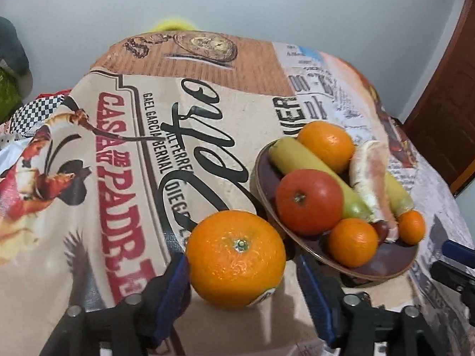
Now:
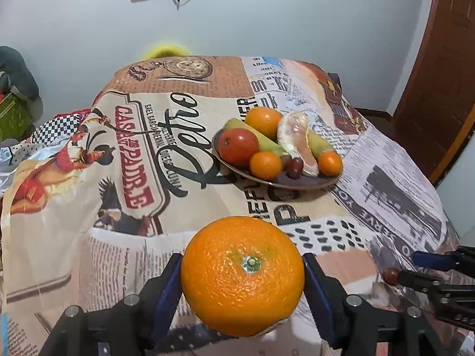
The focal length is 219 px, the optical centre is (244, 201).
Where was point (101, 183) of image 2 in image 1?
[68, 241]
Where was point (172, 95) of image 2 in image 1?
[184, 82]
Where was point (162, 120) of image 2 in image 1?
[168, 120]
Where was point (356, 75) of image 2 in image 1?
[374, 78]
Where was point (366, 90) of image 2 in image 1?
[381, 94]
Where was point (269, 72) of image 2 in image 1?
[310, 67]
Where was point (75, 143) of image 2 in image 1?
[27, 163]
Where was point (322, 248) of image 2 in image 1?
hidden
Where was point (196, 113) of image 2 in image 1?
[219, 113]
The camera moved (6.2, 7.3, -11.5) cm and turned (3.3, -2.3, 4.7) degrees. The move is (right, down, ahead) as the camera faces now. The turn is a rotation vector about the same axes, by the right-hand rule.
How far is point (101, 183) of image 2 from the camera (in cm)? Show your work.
In image 1: (68, 241)
Lens distortion: too large to triangulate
Depth: about 24.1 cm
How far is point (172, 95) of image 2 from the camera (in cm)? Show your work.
In image 1: (184, 82)
Lens distortion: too large to triangulate
Depth: about 40.5 cm
